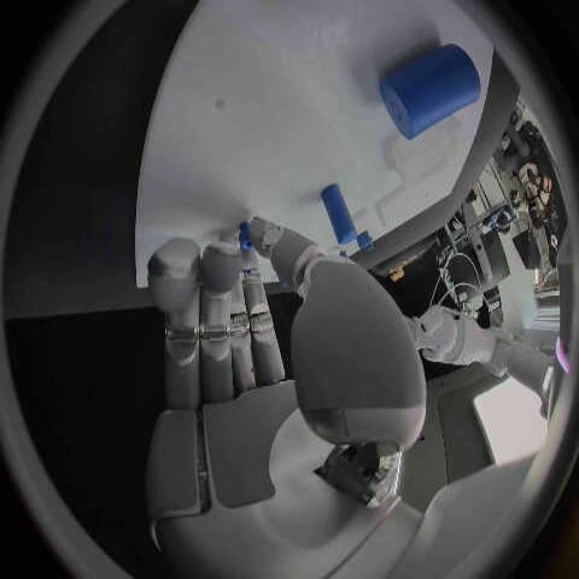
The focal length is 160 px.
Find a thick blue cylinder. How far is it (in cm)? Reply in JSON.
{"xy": [343, 223], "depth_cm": 11.3}
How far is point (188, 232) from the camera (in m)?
0.113
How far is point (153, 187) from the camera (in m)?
0.069
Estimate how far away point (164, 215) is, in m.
0.089
